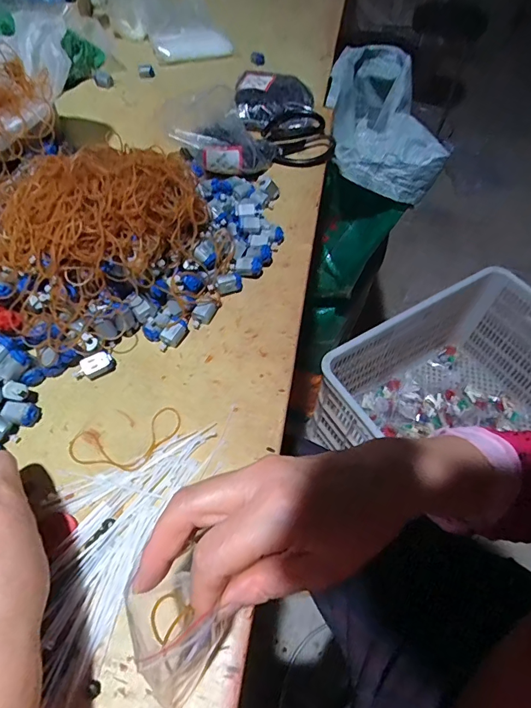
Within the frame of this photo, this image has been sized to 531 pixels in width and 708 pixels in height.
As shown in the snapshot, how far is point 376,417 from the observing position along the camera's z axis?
3.790 ft

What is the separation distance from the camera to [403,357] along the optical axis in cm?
121.2

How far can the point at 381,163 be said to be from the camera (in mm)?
610

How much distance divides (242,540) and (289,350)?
0.241m

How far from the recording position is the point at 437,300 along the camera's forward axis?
42.04 inches

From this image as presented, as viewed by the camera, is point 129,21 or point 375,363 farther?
point 375,363

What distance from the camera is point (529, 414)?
3.841 ft

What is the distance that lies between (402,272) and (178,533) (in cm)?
163.6

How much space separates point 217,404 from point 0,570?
198 millimetres

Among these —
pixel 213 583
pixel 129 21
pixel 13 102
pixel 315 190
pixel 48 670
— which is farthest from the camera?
pixel 129 21

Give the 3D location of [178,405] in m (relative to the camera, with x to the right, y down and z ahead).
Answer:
(-0.079, 0.046, 0.387)

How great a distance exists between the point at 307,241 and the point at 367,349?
583mm

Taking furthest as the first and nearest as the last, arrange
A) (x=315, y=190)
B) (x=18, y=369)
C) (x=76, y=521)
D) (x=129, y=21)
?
1. (x=129, y=21)
2. (x=315, y=190)
3. (x=18, y=369)
4. (x=76, y=521)

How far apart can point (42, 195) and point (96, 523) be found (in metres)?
0.295

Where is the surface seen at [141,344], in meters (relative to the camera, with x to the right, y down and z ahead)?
(-0.124, -0.010, 0.427)

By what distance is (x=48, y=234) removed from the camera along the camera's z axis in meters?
0.383

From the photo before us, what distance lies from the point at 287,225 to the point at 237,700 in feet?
1.497

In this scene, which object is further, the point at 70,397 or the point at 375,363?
the point at 375,363

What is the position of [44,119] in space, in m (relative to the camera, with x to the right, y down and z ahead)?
(-0.241, -0.255, 0.466)

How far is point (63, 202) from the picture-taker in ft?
1.252

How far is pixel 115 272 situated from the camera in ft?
1.326

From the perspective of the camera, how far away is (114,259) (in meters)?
0.397

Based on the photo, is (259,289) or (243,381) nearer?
(243,381)
